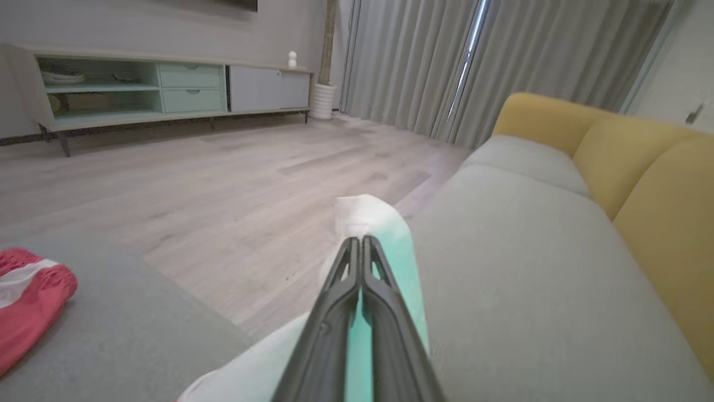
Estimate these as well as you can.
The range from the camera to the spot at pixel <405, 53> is 10.1ft.
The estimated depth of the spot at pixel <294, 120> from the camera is 9.3ft.
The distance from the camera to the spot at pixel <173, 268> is 2.8ft.
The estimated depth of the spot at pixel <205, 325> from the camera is 1.0ft.
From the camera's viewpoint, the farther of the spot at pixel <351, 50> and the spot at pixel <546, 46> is the spot at pixel <351, 50>.
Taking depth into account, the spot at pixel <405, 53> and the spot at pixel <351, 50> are 2.3ft apart.
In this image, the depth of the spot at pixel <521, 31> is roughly 8.3ft.
